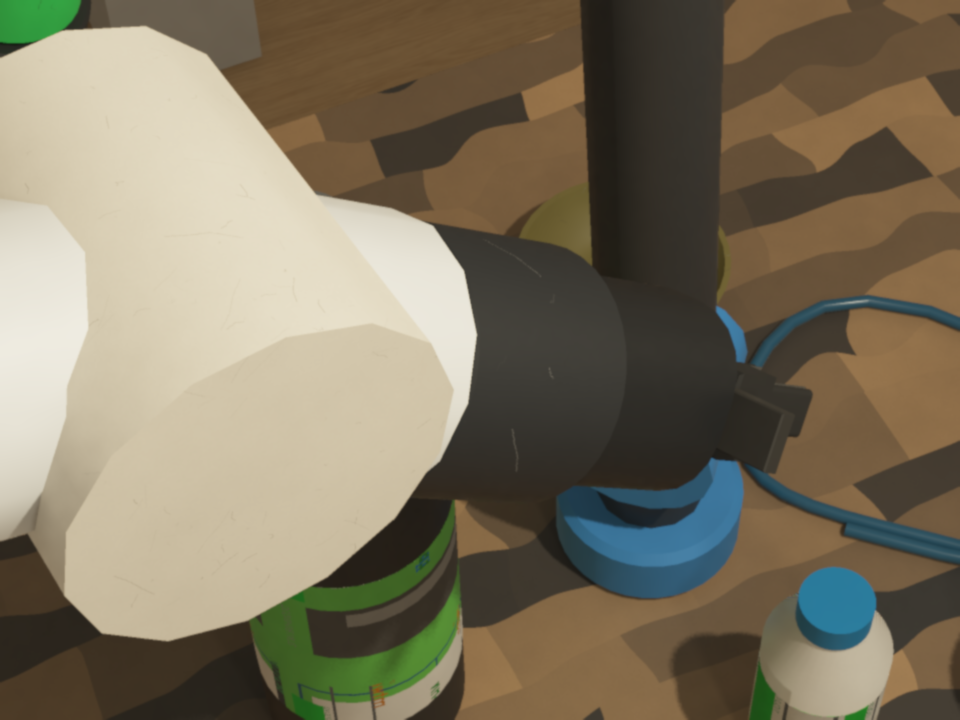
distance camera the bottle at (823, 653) 0.831 m
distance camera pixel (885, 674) 0.845 m
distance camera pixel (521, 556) 0.976 m
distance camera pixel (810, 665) 0.835 m
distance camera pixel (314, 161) 1.124 m
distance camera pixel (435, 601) 0.832 m
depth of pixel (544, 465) 0.571 m
